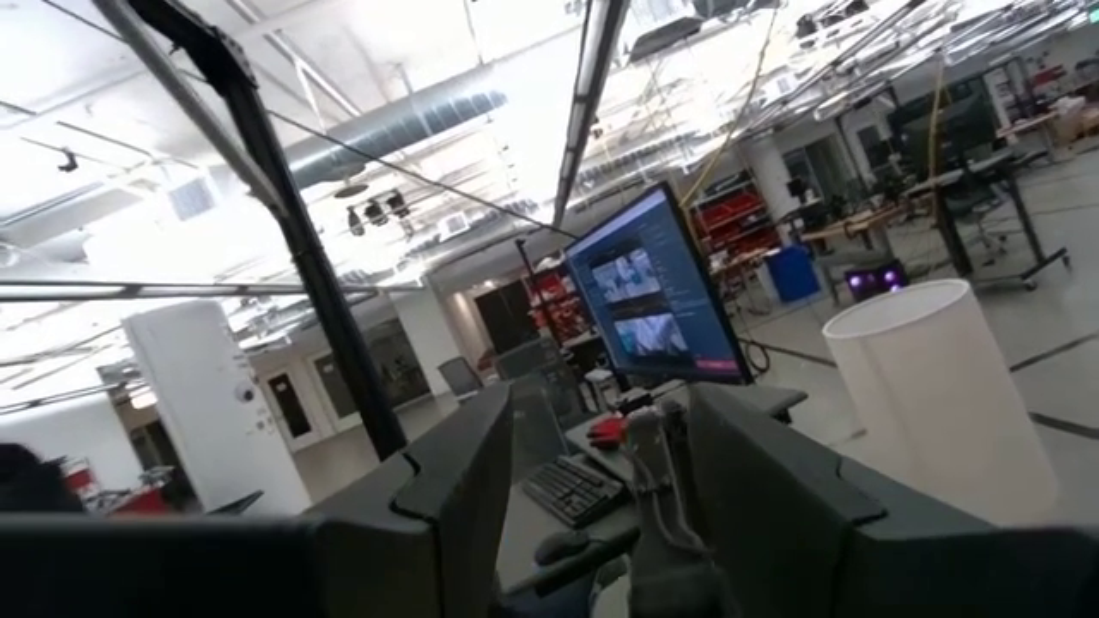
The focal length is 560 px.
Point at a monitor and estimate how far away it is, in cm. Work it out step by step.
Location: (636, 263)
Edge pixels: (613, 215), (685, 378)
Size in the image = √((685 − 613)² + (378 − 215)²) = 178 px
Real size ≈ 41.7 cm
Distance = focal length × real size ÷ size in the image = 560 × 41.7 ÷ 178 = 131.2 cm
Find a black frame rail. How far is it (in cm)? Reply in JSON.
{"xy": [215, 52], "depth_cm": 67.4}
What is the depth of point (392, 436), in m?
0.74
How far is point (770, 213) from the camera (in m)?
5.80
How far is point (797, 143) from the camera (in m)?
5.58
